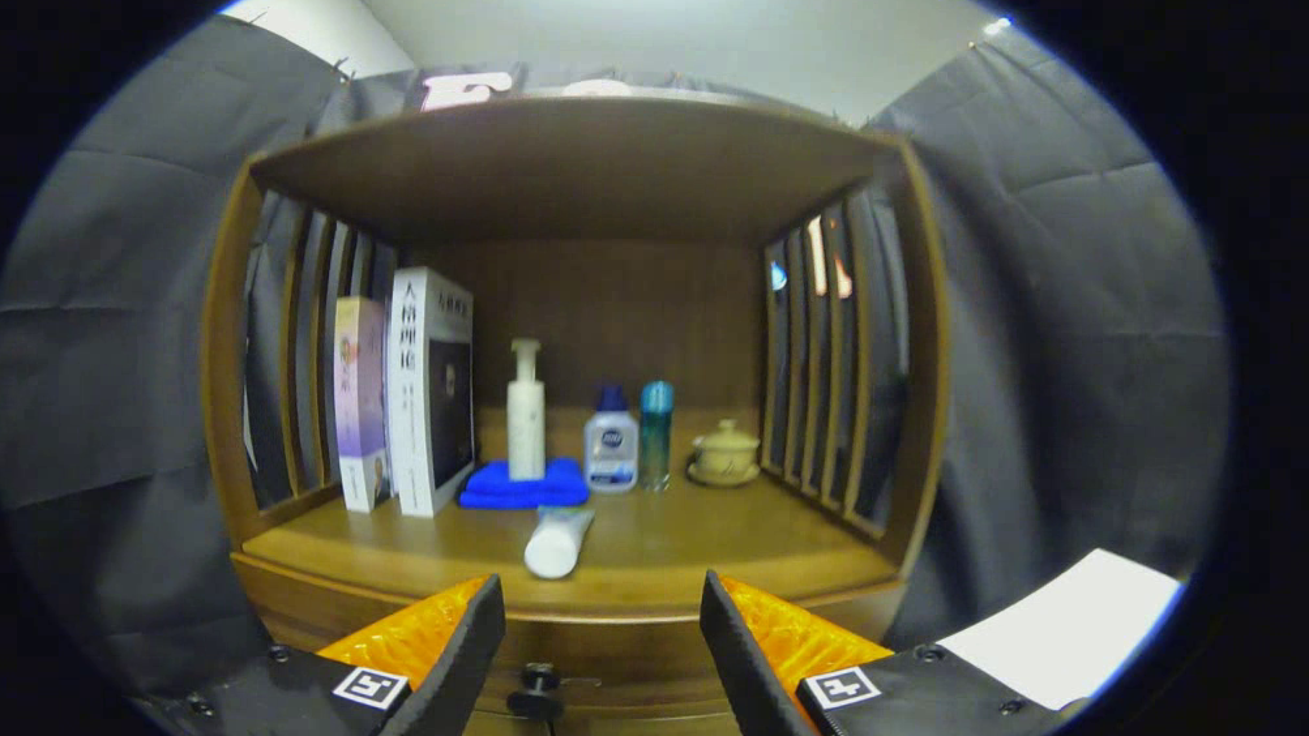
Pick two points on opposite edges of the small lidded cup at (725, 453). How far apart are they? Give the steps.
Real size ≈ 8.1 cm
Edges: (692, 453), (757, 453)
Apparent size = 757 - 692 = 65 px
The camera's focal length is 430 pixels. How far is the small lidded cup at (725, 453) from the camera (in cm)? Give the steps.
Depth = focal length · real size / apparent size = 430 · 8.1 / 65 = 53.6 cm
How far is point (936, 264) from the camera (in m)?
0.225
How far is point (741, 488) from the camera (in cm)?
49.2
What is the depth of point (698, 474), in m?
0.519
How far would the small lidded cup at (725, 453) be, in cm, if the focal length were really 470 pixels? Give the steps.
Depth = focal length · real size / apparent size = 470 · 8.1 / 65 = 58.6 cm
